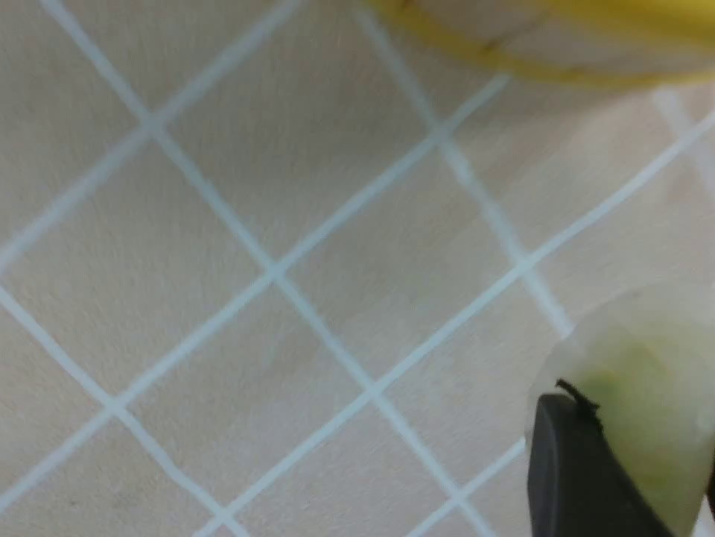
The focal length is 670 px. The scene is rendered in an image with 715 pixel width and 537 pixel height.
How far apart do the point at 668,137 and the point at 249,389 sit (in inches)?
4.49

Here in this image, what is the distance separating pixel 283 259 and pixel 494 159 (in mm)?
52

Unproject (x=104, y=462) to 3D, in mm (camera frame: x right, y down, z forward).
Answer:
(-59, 45, 160)

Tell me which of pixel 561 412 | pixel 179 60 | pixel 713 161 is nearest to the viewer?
pixel 561 412

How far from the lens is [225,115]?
14.0 centimetres

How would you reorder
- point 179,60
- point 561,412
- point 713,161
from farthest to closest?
1. point 713,161
2. point 179,60
3. point 561,412

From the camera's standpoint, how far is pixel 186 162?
14.2cm

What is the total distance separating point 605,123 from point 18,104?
123 mm

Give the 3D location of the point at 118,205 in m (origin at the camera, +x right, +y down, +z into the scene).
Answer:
(-0.050, -0.013, 0.143)

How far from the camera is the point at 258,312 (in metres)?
0.154

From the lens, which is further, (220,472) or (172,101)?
(220,472)

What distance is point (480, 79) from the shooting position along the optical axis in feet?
0.474

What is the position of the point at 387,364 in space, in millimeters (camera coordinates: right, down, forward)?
(7, 23, 162)

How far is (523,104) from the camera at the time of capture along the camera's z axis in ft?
0.484

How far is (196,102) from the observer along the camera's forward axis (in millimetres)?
138

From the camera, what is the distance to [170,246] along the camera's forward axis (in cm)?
14.7

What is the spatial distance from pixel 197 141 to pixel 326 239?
0.034 m

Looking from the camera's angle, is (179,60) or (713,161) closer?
(179,60)

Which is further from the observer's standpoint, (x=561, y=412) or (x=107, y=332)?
(x=107, y=332)

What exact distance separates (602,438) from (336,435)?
0.081 m

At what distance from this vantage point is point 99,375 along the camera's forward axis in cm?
15.4

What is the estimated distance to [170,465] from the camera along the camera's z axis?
0.162m

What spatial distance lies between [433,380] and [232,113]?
78mm
